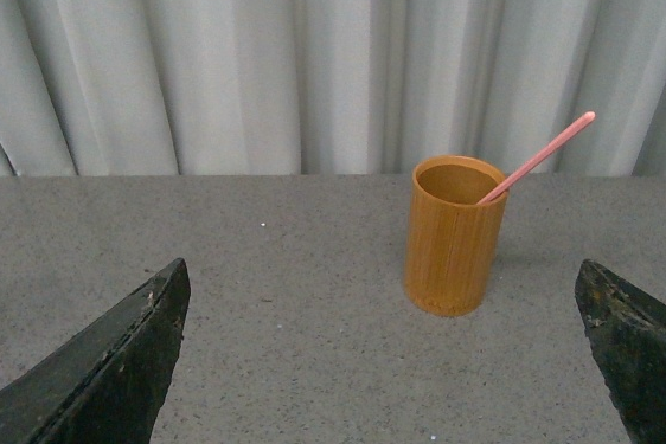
[request] fingertips to the left of the cup at pixel [450, 230]? Answer in JSON.
[reply] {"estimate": true}
[request] Seen from the wrist camera, is moving the salmon-pink chopstick at pixel [588, 117] toward the cup at pixel [450, 230] a move to the right or to the left? Answer in JSON.
[reply] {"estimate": "left"}
[request] Toward the salmon-pink chopstick at pixel [588, 117], does the cup at pixel [450, 230] need to move up or down in the image? Answer in JSON.
[reply] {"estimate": "up"}
[request] Assess: does a 49 centimetres forward motion of the gripper take the fingertips past the salmon-pink chopstick at pixel [588, 117]? Answer in JSON.
[reply] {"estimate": true}
